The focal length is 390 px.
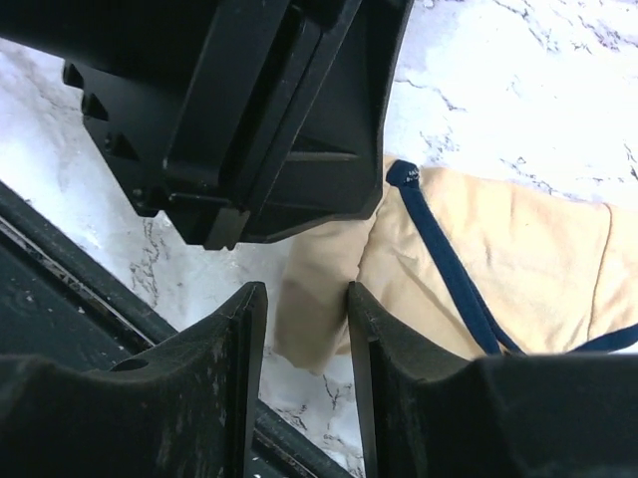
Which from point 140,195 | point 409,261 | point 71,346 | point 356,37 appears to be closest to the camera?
point 140,195

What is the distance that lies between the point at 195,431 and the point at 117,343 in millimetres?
136

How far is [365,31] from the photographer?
94mm

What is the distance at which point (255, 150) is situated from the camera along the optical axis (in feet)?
0.244

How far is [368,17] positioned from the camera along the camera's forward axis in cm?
9.1

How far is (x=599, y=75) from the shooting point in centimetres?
16.9

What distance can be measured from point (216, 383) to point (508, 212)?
0.483 feet

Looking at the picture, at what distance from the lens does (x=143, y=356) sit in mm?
81

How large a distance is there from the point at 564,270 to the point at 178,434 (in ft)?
0.581

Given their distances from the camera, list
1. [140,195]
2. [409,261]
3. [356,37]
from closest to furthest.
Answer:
[140,195] < [356,37] < [409,261]

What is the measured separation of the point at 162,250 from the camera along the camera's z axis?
17.6 cm

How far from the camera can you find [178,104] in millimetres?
60

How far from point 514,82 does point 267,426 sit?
0.635 feet

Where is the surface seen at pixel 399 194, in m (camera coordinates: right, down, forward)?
(0.032, -0.020, 0.164)

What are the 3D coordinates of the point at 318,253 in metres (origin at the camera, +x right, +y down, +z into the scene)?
(-0.001, 0.005, 0.159)

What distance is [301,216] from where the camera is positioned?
11.6cm

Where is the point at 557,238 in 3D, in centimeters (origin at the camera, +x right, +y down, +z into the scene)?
(10.7, -0.1, 17.5)

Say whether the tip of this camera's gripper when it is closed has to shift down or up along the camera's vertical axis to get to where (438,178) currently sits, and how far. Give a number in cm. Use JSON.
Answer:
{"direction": "up", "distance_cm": 4.7}

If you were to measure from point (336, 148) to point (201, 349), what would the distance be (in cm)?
6.5

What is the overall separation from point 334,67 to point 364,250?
85 millimetres

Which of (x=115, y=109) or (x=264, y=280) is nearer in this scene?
(x=115, y=109)

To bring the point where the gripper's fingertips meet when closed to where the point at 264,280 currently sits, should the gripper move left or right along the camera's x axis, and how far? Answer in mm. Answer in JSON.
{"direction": "left", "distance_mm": 20}

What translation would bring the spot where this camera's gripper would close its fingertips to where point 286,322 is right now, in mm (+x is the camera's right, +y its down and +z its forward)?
(-9, 14, 15)

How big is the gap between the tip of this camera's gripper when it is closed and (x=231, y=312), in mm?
44

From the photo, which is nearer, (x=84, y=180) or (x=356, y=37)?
(x=356, y=37)

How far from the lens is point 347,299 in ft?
0.531

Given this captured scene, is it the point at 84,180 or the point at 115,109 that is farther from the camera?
the point at 84,180
